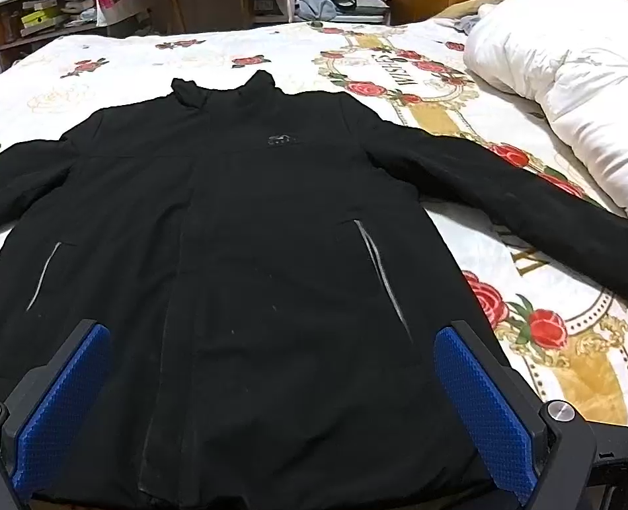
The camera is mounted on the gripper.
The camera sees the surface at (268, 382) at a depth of thirty centimetres.
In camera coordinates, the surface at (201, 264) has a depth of thirty-nine centimetres.
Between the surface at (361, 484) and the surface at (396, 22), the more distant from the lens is the surface at (396, 22).
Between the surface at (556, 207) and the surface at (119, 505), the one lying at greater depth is the surface at (556, 207).
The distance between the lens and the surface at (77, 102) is seventy-seven centimetres.
